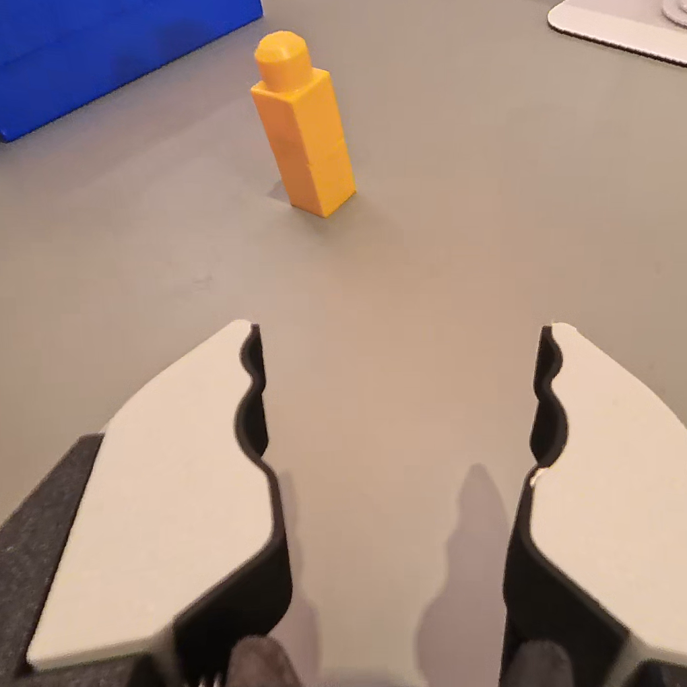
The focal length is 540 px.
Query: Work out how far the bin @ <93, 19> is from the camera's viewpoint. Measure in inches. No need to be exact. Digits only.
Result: 19
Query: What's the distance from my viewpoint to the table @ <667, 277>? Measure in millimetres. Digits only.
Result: 258
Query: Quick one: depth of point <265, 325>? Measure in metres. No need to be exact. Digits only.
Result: 0.30
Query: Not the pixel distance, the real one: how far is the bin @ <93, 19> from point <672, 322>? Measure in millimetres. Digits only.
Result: 488
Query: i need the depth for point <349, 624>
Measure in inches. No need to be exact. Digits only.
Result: 8
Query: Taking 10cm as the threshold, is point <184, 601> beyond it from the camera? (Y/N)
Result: N
